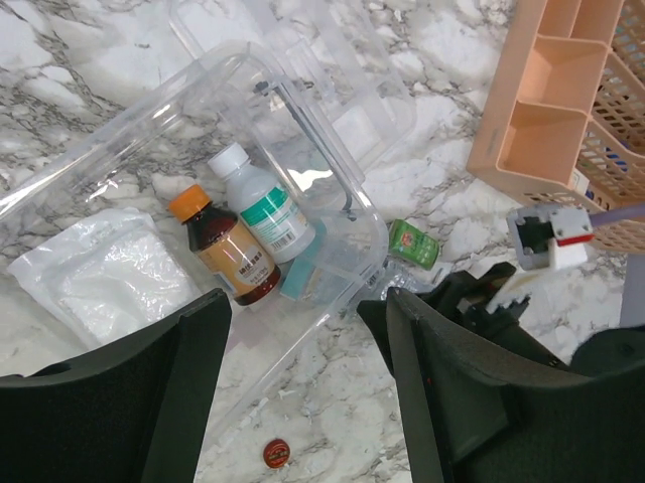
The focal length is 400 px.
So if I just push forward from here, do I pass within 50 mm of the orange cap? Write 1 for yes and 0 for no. 0
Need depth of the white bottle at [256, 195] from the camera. About 302 mm.
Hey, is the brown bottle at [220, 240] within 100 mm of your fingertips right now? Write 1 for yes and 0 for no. 0
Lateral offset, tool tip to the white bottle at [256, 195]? Left: 45 mm.
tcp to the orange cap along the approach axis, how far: About 128 mm.
